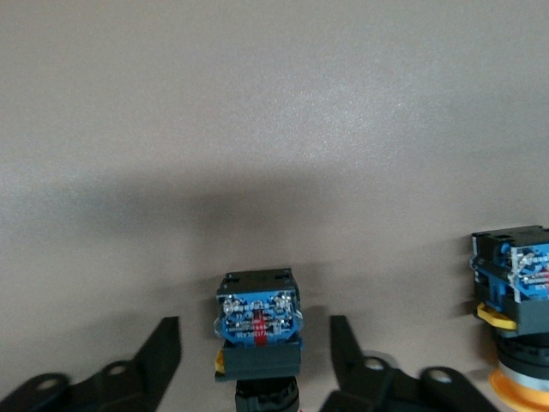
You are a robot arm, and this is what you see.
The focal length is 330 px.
Prompt: From fingertips to the yellow-orange-capped button @ column 515, row 301, what's the distance? Roughly is fine.
Response: 5 inches.

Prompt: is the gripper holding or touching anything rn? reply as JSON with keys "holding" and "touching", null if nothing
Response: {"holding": null, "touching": null}

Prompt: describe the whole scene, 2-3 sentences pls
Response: Two black gripper fingers reach in from the bottom edge over a plain grey surface. Between them is a black component with a clear blue section showing metal and red parts inside, plus a small yellow tab. A similar one sits at the right edge, partly cut off, with a yellow-orange part at its bottom end.

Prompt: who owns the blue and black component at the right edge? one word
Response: Unknown

